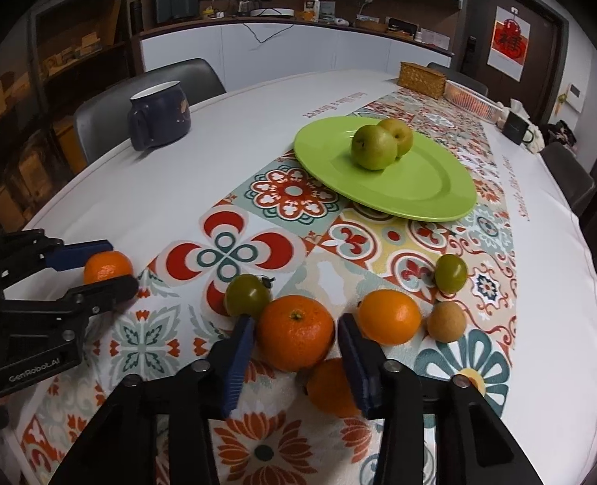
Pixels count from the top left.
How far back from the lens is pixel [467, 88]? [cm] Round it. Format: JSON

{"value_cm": 68}

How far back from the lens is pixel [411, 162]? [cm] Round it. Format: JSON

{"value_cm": 27}

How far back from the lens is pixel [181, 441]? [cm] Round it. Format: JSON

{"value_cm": 4}

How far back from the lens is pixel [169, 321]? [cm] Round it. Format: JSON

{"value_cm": 14}

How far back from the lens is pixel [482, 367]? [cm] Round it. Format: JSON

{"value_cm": 12}

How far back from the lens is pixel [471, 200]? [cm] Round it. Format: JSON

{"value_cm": 21}

